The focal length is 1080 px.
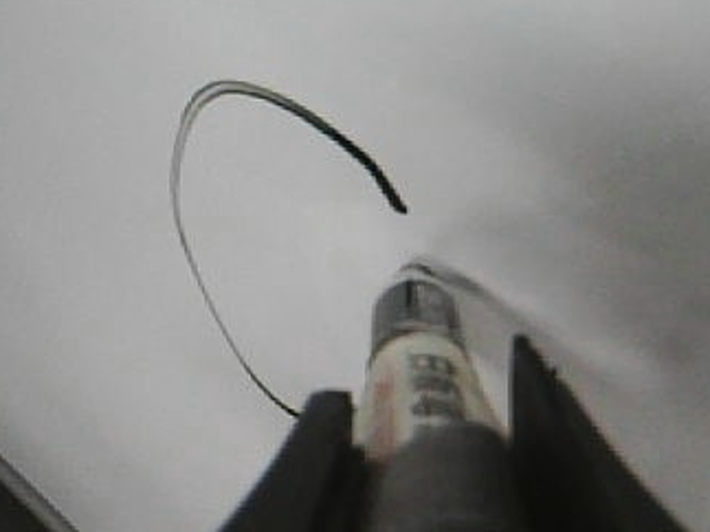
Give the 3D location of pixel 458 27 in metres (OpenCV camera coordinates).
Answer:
(0.015, -0.036, 0.160)

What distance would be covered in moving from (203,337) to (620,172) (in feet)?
0.515

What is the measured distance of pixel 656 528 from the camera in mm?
81

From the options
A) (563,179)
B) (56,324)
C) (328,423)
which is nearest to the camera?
(328,423)

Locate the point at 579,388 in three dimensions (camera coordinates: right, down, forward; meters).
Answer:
(0.038, 0.021, 0.186)

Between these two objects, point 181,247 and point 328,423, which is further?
point 181,247

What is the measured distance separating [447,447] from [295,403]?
17.3cm

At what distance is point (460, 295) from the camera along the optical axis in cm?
19.5

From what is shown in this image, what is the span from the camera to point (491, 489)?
0.091 m

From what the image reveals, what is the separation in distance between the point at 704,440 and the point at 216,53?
11.4 cm

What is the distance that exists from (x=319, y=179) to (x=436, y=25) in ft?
0.172

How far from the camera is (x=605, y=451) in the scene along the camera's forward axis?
0.094 meters

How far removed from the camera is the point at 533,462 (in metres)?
0.097

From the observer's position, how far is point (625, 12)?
13.7 centimetres

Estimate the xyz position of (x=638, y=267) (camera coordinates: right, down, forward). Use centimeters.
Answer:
(4.2, 0.0, 16.0)

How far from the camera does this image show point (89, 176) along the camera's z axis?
28.5 cm

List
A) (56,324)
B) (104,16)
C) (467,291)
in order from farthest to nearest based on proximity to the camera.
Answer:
1. (56,324)
2. (104,16)
3. (467,291)

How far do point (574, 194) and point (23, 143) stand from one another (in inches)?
7.49

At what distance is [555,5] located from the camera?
0.144m

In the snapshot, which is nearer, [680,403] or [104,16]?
[680,403]

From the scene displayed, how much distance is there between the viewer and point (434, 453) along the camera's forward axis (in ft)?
0.318

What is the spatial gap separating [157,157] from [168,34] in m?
0.040
